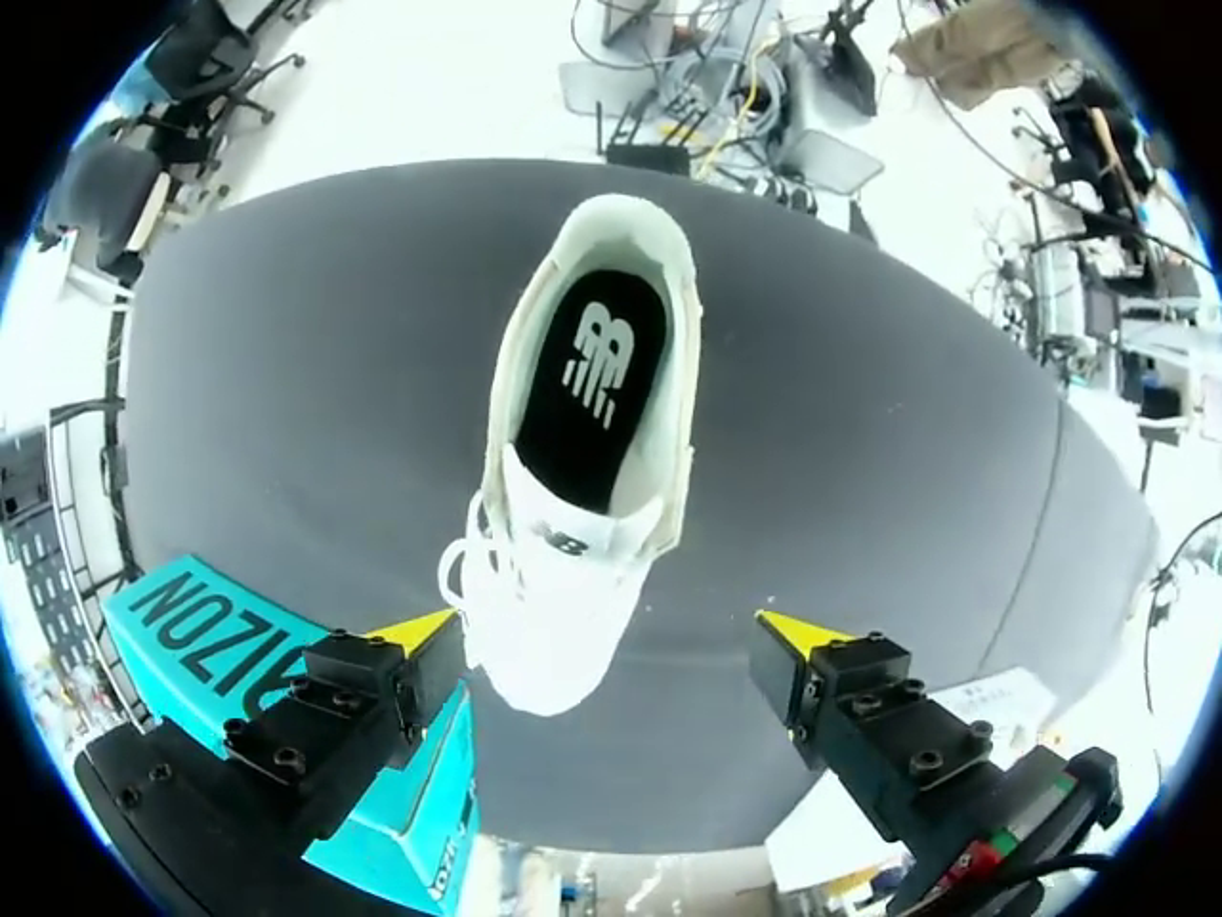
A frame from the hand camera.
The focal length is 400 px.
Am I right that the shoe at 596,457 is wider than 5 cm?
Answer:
Yes.
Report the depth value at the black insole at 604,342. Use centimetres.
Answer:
Around 18.9 cm.
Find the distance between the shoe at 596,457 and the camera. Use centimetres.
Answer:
Around 21.0 cm.
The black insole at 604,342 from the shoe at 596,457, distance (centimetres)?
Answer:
Around 5.9 cm.
